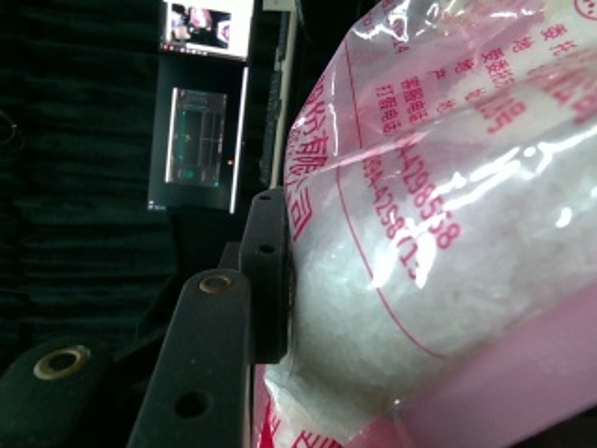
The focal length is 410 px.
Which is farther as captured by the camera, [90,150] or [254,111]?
[90,150]

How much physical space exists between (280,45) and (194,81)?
17.97 inches

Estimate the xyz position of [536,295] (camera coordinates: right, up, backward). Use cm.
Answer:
(4.0, -1.2, -6.8)

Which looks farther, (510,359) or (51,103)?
(51,103)

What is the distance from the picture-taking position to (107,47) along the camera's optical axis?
2082 millimetres

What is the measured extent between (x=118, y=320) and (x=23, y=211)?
78.7 cm

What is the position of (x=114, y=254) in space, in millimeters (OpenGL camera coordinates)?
(-1028, -173, -2283)

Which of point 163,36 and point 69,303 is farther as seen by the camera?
point 69,303

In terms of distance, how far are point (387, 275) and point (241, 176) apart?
170.7 centimetres

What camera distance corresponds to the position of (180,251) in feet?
6.28

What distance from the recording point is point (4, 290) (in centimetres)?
231.4

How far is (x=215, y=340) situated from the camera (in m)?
0.07

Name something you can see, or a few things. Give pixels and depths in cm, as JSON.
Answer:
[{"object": "bag", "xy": [506, 215], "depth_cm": 6.9}]

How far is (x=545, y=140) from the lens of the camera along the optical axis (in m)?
0.07

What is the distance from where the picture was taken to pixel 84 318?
234.7 cm

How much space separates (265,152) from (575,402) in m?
1.59

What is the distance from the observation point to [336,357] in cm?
8.5

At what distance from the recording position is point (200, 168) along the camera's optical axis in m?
1.74
